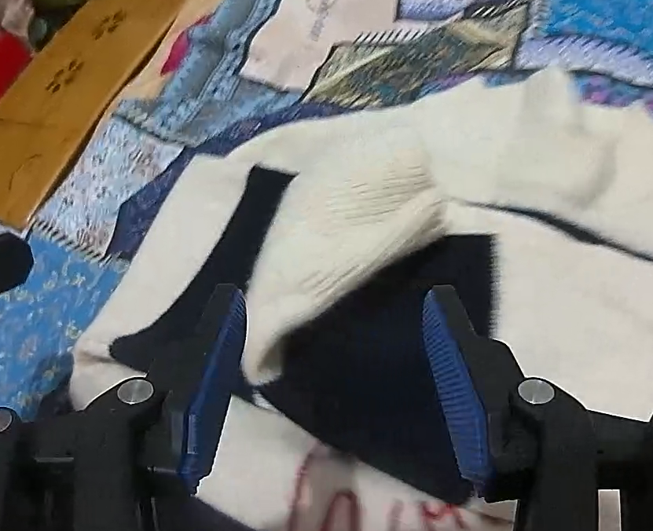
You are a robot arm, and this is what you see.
Checking: how far is point (x=389, y=192) from my camera right now? Answer: Roughly 0.217 meters from the viewpoint.
Does point (x=288, y=471) or point (x=431, y=33) sit farther from the camera? Answer: point (x=431, y=33)
Which is closer to the camera if you compare point (x=243, y=103) and point (x=26, y=332)? Answer: That's point (x=26, y=332).
Give me the range from the camera to point (x=395, y=154). Answer: Close to 0.229 meters.
For the log: distance between point (x=26, y=332) and point (x=288, y=471)? Answer: My estimate is 0.308 meters.
